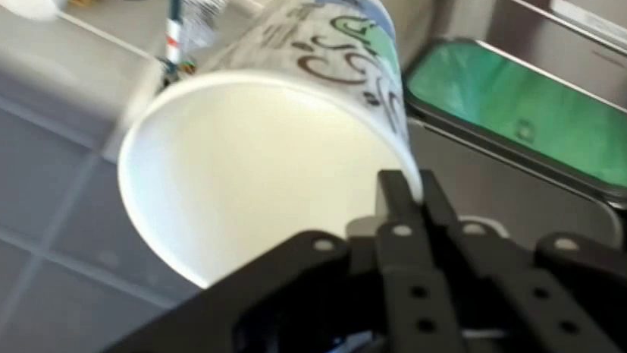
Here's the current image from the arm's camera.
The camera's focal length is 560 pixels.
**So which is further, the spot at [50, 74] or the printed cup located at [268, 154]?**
spot at [50, 74]

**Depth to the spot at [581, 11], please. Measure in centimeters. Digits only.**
38.6

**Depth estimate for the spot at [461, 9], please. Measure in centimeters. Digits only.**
37.5

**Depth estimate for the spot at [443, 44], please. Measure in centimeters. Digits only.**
37.3

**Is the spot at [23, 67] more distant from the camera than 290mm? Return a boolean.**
true

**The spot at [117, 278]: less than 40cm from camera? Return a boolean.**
false

